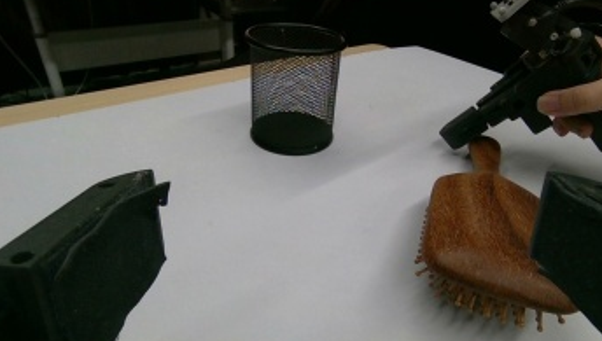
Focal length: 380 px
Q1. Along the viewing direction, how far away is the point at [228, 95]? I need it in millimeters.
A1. 467 millimeters, roughly.

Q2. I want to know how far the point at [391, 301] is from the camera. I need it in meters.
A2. It's roughly 0.226 meters from the lens.

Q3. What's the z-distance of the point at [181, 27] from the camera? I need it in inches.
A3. 62.7 inches.

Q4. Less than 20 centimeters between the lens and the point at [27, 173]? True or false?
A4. False

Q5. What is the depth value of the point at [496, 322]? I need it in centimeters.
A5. It's 21.7 centimeters away.

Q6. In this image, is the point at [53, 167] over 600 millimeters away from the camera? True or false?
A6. False

